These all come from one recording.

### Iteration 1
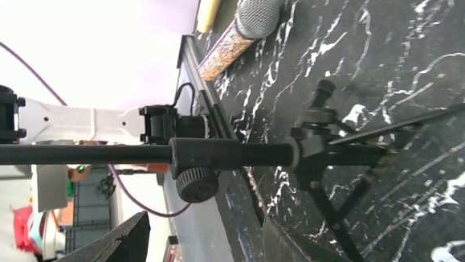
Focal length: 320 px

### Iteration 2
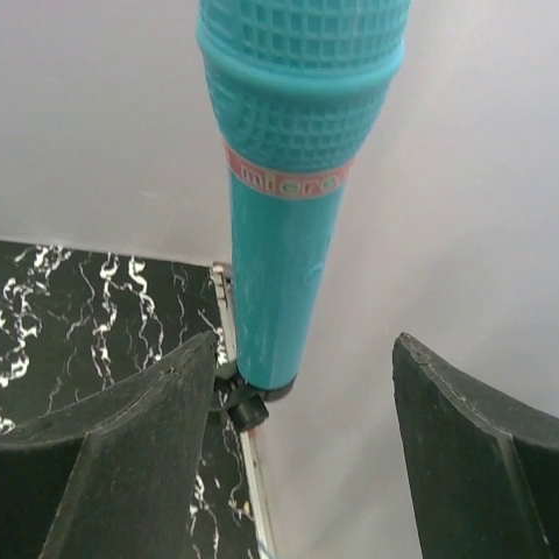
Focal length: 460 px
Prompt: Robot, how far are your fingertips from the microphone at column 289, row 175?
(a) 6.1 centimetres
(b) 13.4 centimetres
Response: a

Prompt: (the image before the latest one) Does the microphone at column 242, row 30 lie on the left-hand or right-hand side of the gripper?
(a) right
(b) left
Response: a

